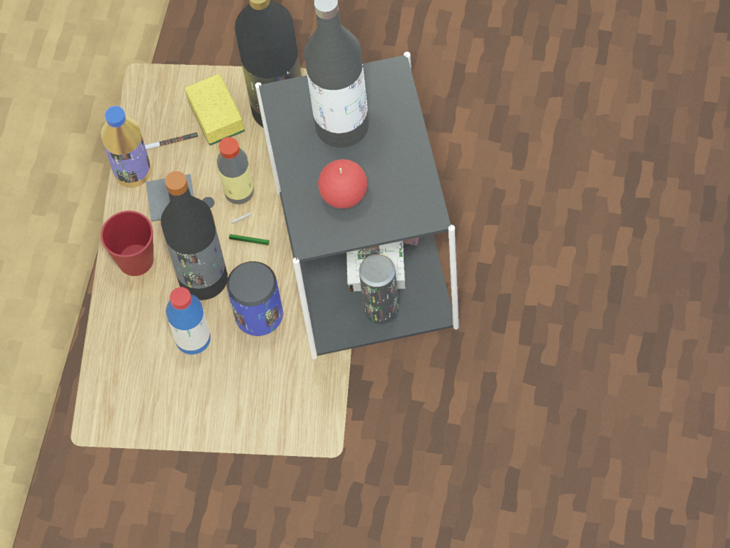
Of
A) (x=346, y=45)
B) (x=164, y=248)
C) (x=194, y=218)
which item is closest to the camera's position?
(x=346, y=45)

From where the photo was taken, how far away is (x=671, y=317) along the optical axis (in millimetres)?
3101

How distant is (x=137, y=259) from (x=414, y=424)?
486 millimetres

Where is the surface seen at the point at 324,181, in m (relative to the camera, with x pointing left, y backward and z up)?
(0.055, -2.821, 0.125)

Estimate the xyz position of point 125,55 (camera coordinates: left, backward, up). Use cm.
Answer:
(48.9, -424.6, 44.7)

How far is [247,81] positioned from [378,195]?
430mm

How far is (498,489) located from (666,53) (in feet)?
2.59

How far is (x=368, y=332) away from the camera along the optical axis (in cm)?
311.1

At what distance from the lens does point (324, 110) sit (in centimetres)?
282.5

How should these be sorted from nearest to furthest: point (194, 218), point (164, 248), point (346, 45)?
point (346, 45)
point (194, 218)
point (164, 248)

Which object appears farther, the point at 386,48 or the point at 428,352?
the point at 386,48

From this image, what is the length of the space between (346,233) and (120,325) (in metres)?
0.48

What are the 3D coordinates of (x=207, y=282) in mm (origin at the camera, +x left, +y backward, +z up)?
(236, -3113, -12)

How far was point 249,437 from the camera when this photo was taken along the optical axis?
3052 mm

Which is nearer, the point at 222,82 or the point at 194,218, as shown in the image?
the point at 194,218

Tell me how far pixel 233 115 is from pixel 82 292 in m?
0.86

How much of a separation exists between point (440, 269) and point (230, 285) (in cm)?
33.1

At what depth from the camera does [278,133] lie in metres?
2.92

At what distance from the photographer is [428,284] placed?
3141mm

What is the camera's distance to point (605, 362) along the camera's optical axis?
3.07 metres

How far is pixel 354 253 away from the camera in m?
3.14

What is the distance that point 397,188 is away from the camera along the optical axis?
2872 millimetres
